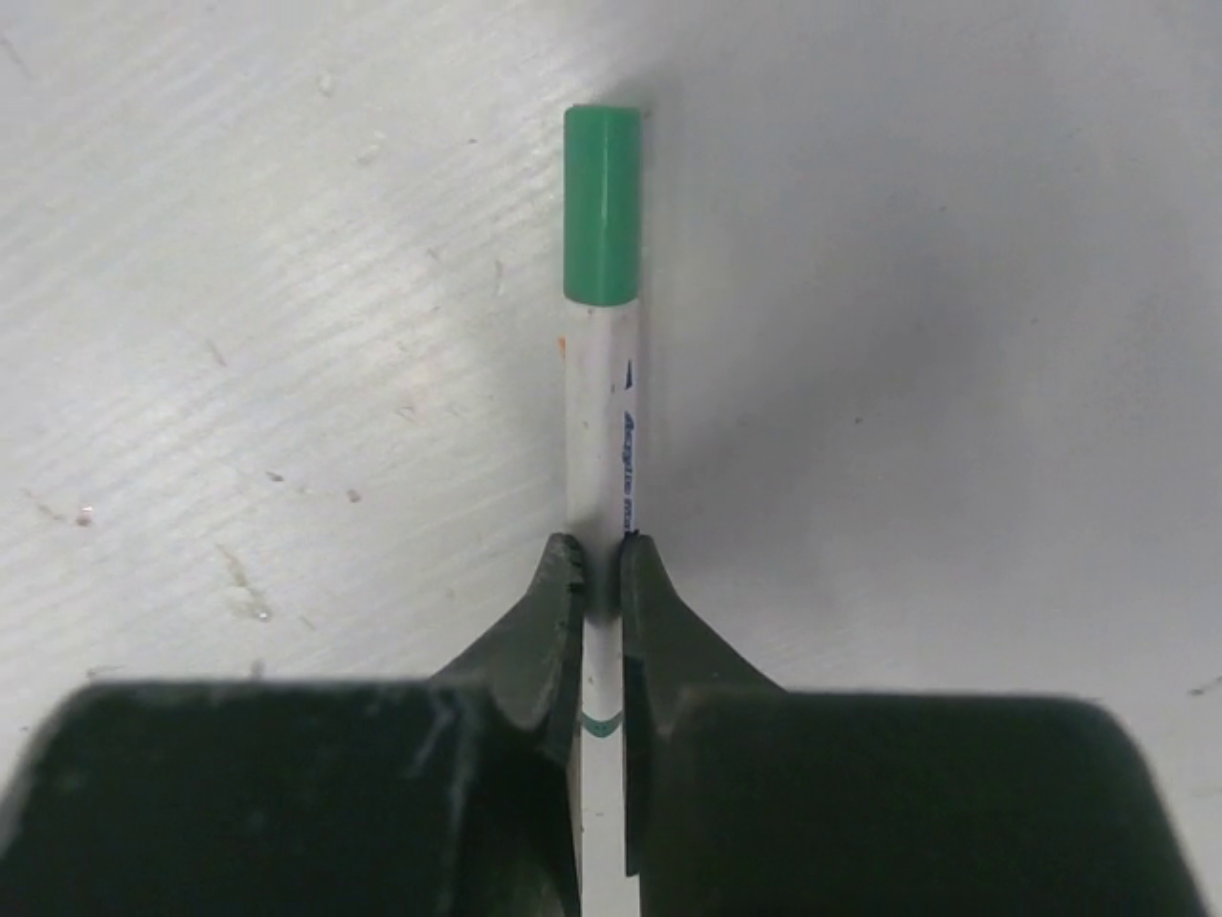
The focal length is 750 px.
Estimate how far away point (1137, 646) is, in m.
0.151
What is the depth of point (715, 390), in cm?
13.8
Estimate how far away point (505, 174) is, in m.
0.126
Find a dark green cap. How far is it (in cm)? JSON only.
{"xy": [600, 132], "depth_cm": 11.5}
